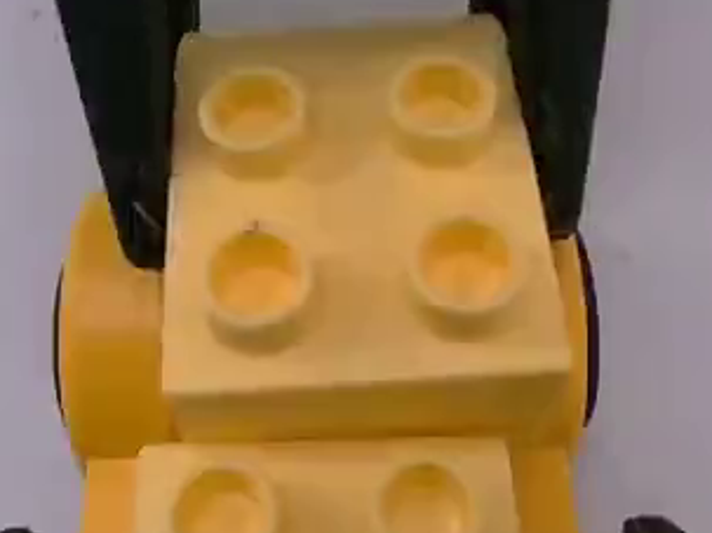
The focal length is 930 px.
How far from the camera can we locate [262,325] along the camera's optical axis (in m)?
0.074

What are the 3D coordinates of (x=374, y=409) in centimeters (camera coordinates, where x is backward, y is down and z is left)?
(-7.6, 1.2, -0.1)

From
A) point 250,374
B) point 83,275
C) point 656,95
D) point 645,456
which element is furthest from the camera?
point 656,95

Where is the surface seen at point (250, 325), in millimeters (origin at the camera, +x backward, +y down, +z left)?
(-74, 5, 9)

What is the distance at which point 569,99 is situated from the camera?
0.271ft

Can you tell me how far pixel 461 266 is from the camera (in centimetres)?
7.8

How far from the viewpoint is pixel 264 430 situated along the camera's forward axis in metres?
0.078

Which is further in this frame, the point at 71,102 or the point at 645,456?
the point at 71,102

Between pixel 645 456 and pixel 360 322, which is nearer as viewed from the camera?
pixel 360 322

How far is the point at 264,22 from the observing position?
0.542ft

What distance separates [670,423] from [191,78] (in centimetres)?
7.8

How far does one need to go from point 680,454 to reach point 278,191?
0.230 ft

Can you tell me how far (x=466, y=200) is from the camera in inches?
3.16

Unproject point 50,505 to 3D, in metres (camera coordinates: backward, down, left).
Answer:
(-0.118, 0.031, 0.039)

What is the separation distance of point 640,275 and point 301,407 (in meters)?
0.076

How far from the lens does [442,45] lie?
3.45 inches

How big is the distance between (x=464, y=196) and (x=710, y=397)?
63 millimetres

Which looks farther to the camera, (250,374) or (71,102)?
(71,102)

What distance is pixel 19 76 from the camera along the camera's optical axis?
15.9 centimetres

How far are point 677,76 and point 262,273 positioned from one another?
105 mm

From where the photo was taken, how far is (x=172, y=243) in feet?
0.262

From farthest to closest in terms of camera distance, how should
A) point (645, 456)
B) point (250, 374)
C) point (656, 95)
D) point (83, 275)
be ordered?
point (656, 95)
point (645, 456)
point (83, 275)
point (250, 374)

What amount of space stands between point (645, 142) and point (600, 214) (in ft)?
0.056
